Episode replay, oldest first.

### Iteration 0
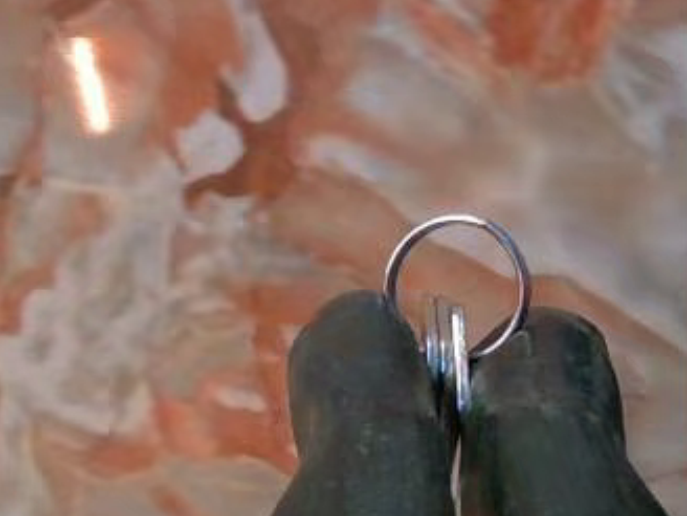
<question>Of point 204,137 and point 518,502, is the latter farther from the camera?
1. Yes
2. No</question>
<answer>2</answer>
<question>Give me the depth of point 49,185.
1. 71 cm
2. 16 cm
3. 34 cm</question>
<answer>3</answer>
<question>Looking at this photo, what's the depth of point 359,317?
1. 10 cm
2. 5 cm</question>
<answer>1</answer>

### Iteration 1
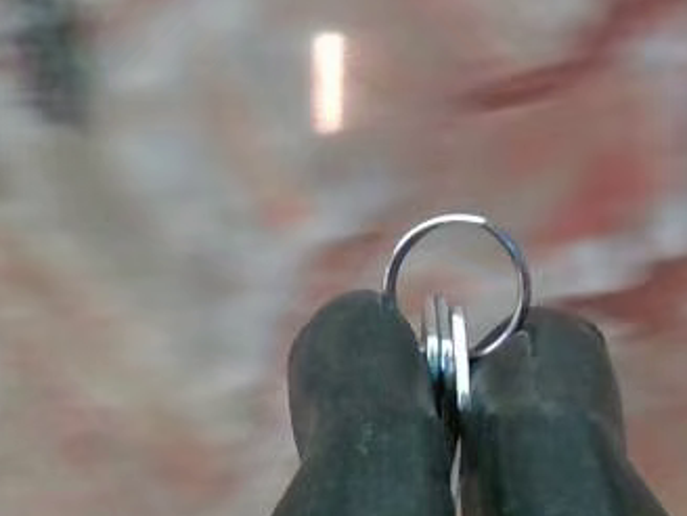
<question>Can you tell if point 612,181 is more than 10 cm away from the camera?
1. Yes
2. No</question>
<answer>1</answer>
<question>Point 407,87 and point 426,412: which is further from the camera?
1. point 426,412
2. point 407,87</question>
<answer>2</answer>
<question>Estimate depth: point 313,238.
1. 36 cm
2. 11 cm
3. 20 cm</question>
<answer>1</answer>
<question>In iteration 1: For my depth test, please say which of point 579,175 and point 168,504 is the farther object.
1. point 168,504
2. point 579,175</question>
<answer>1</answer>

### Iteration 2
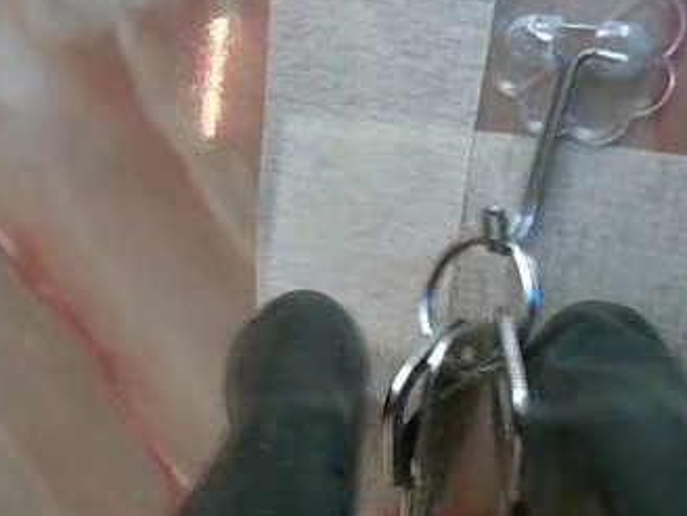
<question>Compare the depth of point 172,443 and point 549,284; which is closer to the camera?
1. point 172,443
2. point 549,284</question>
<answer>2</answer>
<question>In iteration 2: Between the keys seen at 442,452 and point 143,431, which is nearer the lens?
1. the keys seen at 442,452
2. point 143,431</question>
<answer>1</answer>
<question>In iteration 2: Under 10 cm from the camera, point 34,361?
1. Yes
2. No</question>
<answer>2</answer>
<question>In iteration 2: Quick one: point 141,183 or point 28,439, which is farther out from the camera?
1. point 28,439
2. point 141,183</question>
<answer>1</answer>
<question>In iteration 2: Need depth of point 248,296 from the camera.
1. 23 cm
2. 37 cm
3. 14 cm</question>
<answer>3</answer>
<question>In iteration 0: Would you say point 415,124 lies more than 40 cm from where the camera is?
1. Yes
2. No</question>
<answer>2</answer>
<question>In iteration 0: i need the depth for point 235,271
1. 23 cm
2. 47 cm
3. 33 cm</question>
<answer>3</answer>
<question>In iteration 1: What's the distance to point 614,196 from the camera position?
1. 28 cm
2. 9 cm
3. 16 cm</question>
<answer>1</answer>
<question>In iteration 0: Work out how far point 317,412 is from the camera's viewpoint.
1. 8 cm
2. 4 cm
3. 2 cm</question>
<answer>1</answer>
